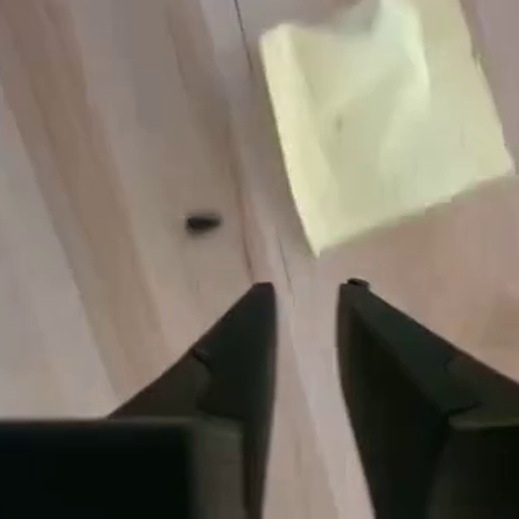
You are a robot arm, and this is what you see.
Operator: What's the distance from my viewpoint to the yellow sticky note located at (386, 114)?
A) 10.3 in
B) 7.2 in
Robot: B) 7.2 in
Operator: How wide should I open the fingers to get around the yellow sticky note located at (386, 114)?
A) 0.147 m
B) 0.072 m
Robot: B) 0.072 m
